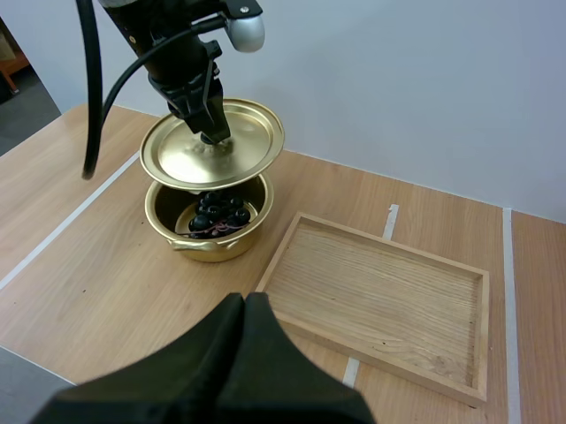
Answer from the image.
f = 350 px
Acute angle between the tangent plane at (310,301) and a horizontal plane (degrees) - 0 degrees
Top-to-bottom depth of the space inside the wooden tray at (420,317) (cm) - 1.6 cm
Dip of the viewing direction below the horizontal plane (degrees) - 49 degrees
